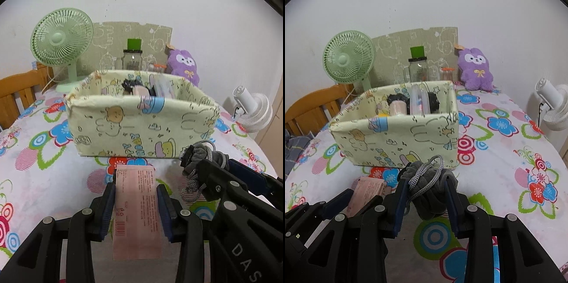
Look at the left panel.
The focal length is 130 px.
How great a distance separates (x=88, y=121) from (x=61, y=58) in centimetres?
34.7

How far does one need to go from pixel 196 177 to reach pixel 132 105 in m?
0.10

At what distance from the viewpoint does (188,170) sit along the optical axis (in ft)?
0.42

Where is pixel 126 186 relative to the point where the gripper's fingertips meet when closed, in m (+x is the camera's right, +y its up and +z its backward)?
(-0.007, 0.004, 0.012)

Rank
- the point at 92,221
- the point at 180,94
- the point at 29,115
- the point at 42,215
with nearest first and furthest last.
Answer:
1. the point at 92,221
2. the point at 42,215
3. the point at 180,94
4. the point at 29,115

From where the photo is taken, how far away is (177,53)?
491 mm

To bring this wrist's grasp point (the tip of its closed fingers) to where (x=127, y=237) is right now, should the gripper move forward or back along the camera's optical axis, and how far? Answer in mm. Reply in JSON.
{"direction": "back", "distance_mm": 43}

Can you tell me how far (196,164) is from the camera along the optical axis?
0.12 meters

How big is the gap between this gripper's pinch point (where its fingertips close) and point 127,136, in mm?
67

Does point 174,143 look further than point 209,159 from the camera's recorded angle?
Yes

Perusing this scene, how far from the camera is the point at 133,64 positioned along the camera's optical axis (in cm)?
43.3

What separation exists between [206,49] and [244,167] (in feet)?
2.32

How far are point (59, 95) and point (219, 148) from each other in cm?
50.8

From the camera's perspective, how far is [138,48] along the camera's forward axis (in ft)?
1.34

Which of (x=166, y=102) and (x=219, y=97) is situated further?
(x=219, y=97)

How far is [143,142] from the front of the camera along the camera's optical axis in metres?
0.18

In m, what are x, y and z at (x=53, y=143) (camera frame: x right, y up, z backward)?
(-0.161, -0.001, -0.209)

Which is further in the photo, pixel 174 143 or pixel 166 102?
pixel 174 143

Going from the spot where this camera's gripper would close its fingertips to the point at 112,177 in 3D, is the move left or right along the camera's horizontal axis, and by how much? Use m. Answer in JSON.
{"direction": "left", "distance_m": 0.032}

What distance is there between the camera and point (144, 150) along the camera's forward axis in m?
0.19

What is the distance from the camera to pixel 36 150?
7.50 inches

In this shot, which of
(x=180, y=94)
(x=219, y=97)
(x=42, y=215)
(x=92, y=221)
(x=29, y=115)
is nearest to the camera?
(x=92, y=221)

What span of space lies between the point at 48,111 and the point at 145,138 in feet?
1.00

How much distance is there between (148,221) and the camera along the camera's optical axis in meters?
0.10

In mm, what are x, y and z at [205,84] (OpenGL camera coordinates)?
(367, 332, -660)

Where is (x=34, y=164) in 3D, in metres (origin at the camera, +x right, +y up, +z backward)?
(-0.178, -0.034, -0.169)

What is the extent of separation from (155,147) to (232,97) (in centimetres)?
87.2
